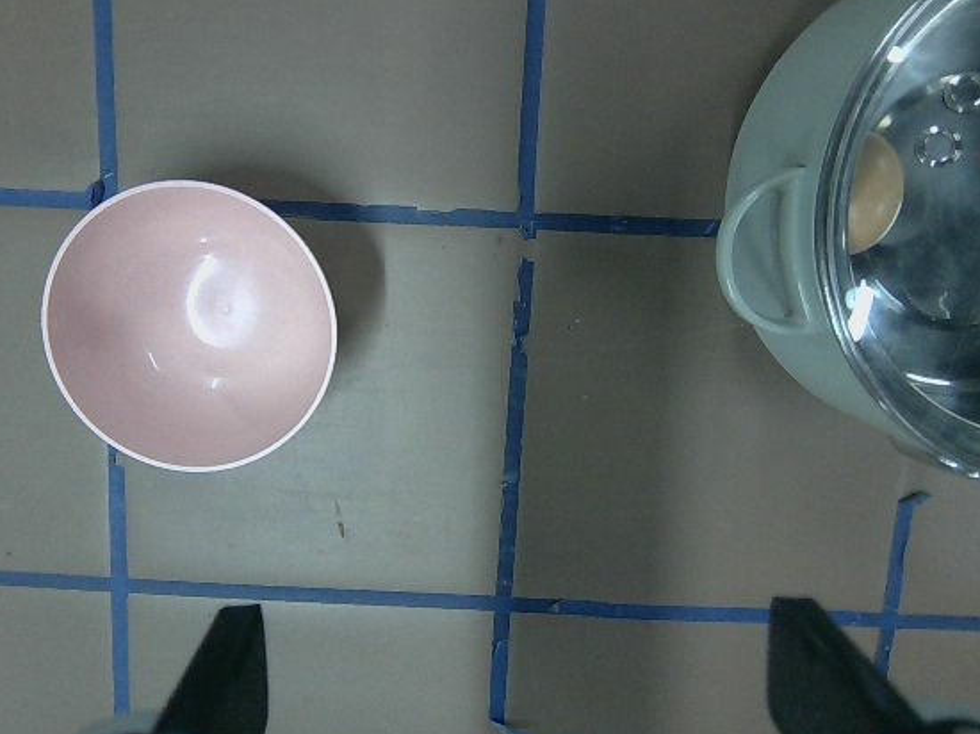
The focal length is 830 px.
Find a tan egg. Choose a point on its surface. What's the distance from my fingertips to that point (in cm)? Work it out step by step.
Where the fingertips would meet: pixel (510, 623), depth: about 16.0 cm
Tan egg: pixel (879, 180), depth: about 39.2 cm
Ahead = object depth - fingertip depth = 39.2 - 16.0 = 23.2 cm
Right of the fingertips: about 19.3 cm
Down from the fingertips: about -12.7 cm
Distance = sqrt(ahead^2 + right^2 + down^2) = sqrt(23.2^2 + 19.3^2 + (-12.7)^2) = 32.7 cm
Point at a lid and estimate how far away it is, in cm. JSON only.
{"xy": [914, 209], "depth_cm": 42.8}
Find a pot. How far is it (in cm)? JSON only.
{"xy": [898, 305], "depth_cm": 43.4}
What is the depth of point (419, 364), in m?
0.49
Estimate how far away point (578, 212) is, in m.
0.47
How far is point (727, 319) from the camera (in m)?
0.48
